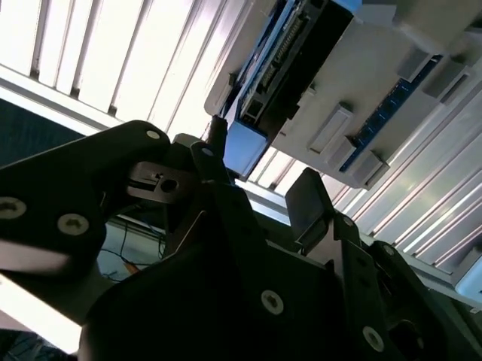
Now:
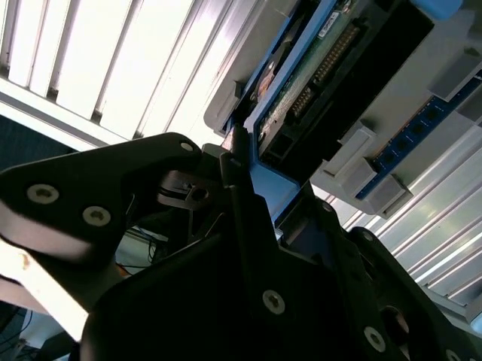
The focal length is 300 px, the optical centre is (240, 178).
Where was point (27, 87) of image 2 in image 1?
[54, 87]
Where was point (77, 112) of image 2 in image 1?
[97, 107]
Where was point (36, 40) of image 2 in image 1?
[61, 47]
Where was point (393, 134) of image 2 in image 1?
[369, 114]
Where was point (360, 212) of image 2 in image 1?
[347, 187]
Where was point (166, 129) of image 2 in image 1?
[172, 120]
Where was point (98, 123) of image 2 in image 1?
[114, 116]
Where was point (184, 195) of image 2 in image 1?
moved
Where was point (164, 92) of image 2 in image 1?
[169, 86]
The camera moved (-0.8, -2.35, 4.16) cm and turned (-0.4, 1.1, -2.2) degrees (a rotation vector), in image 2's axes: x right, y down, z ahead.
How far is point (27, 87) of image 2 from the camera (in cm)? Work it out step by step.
Same point in image 1: (54, 87)
Lens distortion: small
Without the rotation = (54, 87) rotated by (0.4, -1.1, 2.2) degrees = (49, 76)
Shift in x = 49 − 27 = 22 px
Pixels from centre = 49 − 240 = -191 px
Depth = (focal length × move right − pixels from centre × move ahead) / shift = (300 × (-0.8) − (-191) × 4.16) / 22 = (-240 − (-794.56)) / 22 = 554.56 / 22 = 25.2 cm
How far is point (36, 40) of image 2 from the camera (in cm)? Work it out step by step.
Same point in image 1: (61, 47)
Lens distortion: small
Without the rotation = (61, 47) rotated by (0.4, -1.1, 2.2) degrees = (58, 36)
Shift in x = 58 − 36 = 22 px
Pixels from centre = 58 − 240 = -182 px
Depth = (focal length × move right − pixels from centre × move ahead) / shift = (300 × (-0.8) − (-182) × 4.16) / 22 = (-240 − (-757.12)) / 22 = 517.12 / 22 = 23.5 cm
